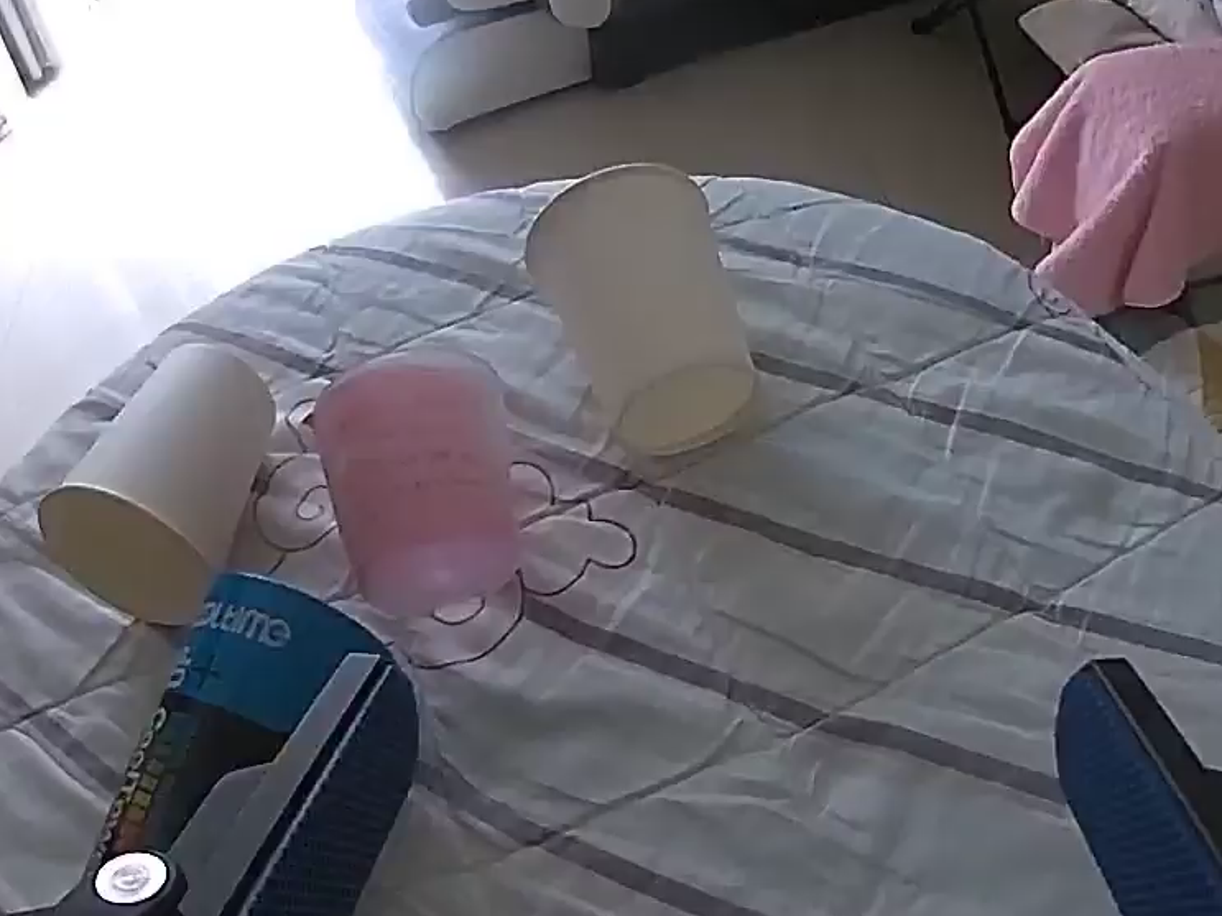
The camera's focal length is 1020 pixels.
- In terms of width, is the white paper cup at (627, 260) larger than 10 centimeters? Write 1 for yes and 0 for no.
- 0
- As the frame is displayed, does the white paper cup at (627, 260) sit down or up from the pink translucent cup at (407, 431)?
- Up
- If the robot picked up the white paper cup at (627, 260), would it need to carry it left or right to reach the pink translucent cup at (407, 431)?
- Left
